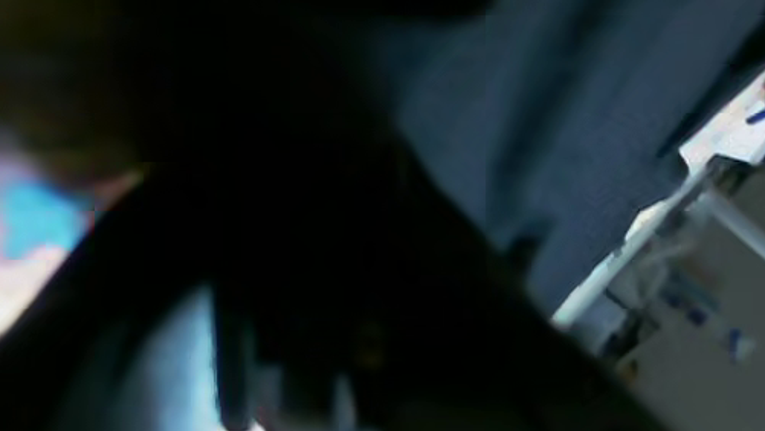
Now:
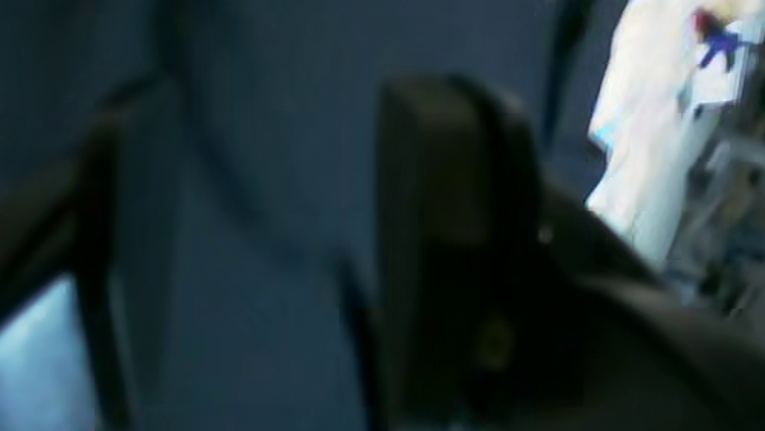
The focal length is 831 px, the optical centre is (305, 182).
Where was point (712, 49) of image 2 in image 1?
out of view
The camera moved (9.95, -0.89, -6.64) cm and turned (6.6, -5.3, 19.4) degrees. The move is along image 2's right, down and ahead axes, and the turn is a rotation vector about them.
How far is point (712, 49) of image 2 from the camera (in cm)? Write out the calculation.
Same point in image 1: out of view, so can't triangulate
Depth by eye: about 105.1 cm
